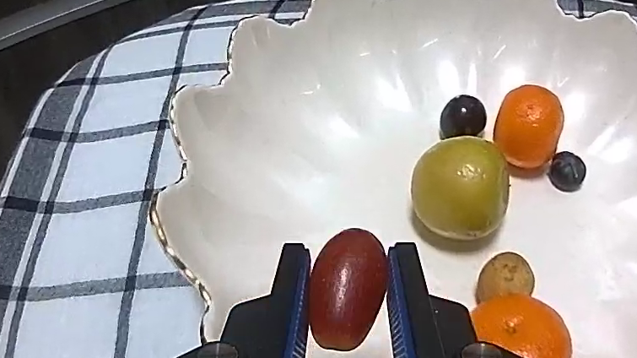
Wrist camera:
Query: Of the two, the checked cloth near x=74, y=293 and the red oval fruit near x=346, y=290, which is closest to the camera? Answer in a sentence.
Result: Comparing how far the checked cloth near x=74, y=293 and the red oval fruit near x=346, y=290 are from the camera, the nearer is the red oval fruit.
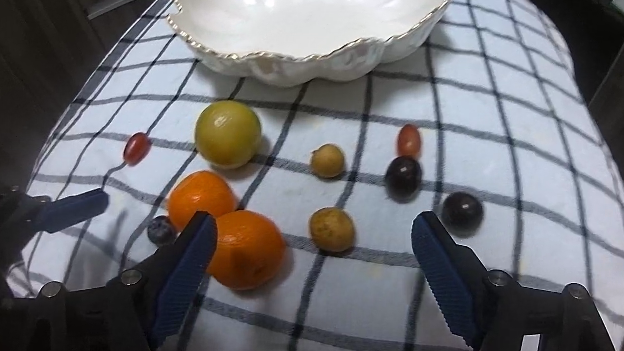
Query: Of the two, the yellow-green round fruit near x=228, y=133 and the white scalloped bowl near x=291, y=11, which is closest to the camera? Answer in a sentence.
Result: Comparing how far the yellow-green round fruit near x=228, y=133 and the white scalloped bowl near x=291, y=11 are from the camera, the nearer is the yellow-green round fruit.
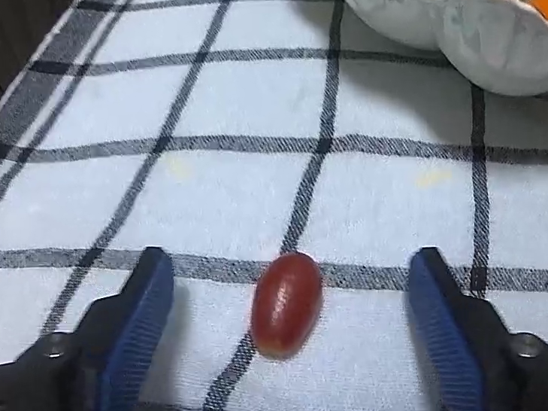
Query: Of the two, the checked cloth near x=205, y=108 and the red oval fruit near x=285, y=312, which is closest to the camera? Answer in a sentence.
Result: Comparing how far the checked cloth near x=205, y=108 and the red oval fruit near x=285, y=312 are from the camera, the nearer is the red oval fruit.
